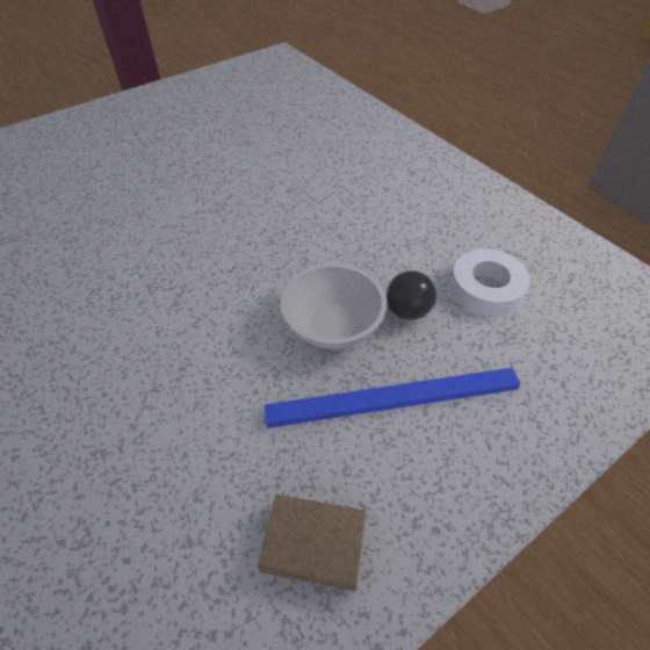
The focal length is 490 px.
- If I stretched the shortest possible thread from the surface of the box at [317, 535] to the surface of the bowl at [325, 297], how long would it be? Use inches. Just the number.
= 4.4
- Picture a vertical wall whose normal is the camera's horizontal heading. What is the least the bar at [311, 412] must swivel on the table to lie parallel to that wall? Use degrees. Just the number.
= 10
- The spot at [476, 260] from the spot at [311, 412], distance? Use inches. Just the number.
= 7.9
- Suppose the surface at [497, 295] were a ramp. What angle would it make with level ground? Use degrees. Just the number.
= 1
